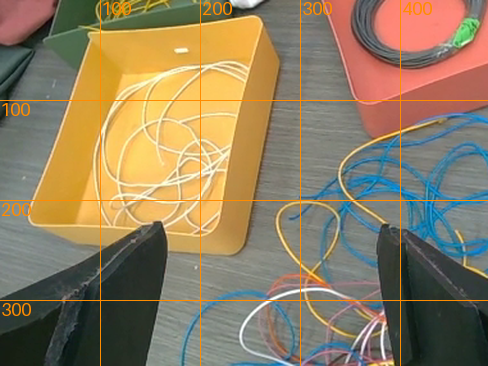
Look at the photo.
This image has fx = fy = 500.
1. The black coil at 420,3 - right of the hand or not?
yes
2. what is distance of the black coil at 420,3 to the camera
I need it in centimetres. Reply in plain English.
Along the camera's viewing axis, the black coil at 420,3 is 46 centimetres out.
